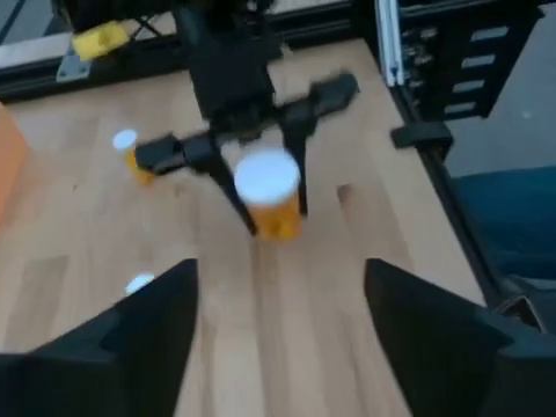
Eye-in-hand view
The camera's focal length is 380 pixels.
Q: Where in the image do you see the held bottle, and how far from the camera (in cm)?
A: 271,195, 24.9 centimetres
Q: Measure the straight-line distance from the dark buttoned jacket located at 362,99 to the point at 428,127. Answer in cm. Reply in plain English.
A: This image doesn't seem to have a dark buttoned jacket in it.
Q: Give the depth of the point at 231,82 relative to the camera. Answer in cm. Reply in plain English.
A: About 24.0 centimetres.
